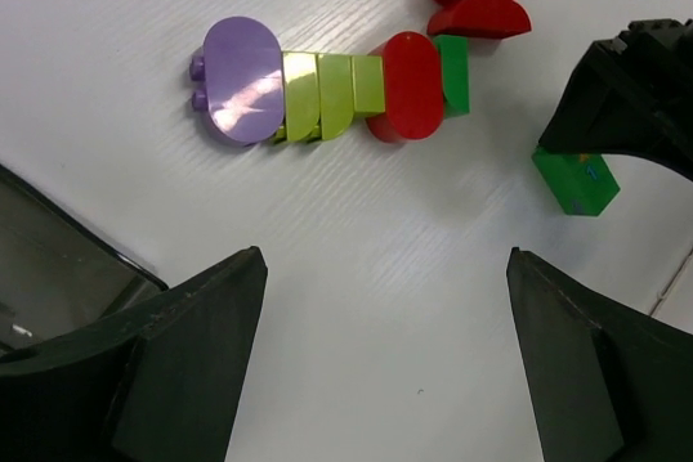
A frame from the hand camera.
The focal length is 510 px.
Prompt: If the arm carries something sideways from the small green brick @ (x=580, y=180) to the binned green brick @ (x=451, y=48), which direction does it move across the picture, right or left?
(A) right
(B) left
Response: B

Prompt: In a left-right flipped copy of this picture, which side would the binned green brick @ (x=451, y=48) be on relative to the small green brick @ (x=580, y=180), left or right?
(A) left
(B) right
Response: B

